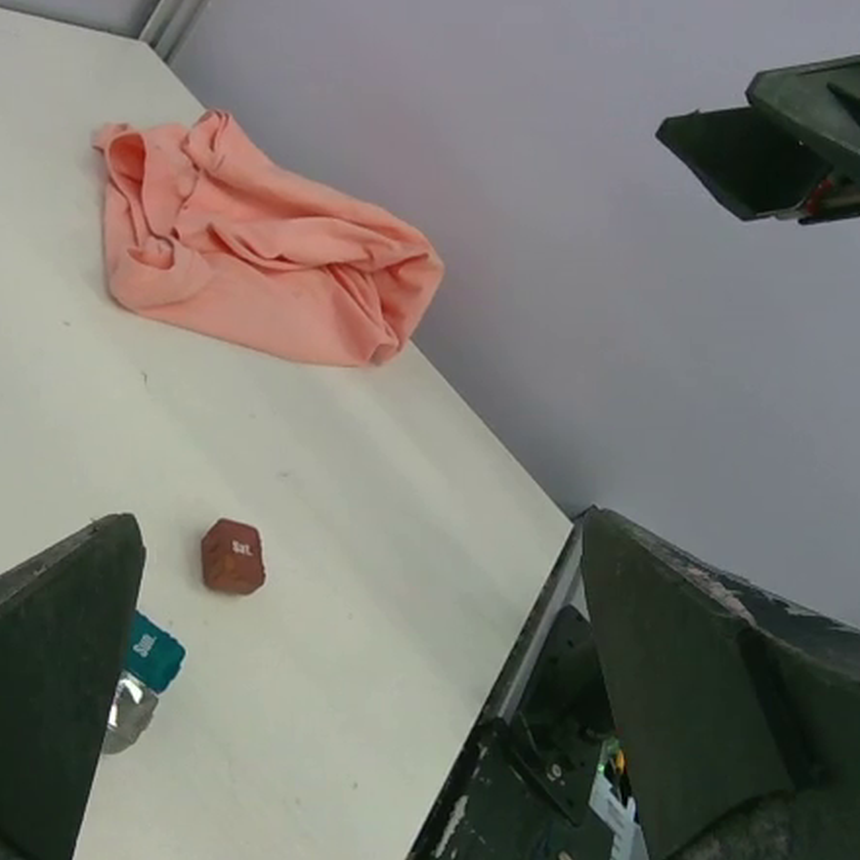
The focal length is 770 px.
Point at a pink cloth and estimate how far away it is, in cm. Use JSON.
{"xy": [233, 249], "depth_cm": 60.6}
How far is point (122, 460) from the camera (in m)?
0.44
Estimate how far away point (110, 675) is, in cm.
12.9
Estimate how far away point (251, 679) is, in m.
0.40
